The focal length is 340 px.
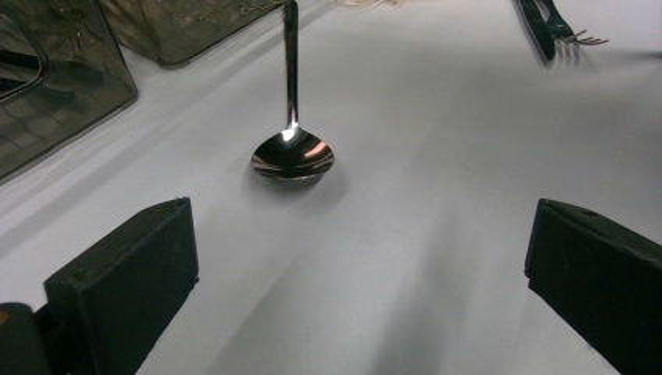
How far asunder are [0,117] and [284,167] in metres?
0.113

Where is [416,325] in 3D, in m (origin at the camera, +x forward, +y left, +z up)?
(0.123, -0.031, -0.050)

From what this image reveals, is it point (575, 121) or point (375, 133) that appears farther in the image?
point (575, 121)

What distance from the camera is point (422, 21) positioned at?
263mm

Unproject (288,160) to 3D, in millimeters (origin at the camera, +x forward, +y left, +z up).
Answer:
(143, 18, 12)

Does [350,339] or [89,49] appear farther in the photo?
[89,49]

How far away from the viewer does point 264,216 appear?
5.73 inches

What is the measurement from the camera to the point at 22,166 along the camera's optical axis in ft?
0.483

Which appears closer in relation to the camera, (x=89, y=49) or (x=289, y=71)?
(x=89, y=49)

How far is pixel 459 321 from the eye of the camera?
4.93 inches

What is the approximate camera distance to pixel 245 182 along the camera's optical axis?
0.156m

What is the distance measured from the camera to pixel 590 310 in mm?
70

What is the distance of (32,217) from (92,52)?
3.00 inches

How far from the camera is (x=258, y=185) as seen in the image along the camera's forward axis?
155 mm

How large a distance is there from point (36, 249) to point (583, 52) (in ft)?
1.146

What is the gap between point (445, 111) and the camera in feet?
0.651

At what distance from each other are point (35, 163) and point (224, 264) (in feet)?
0.334
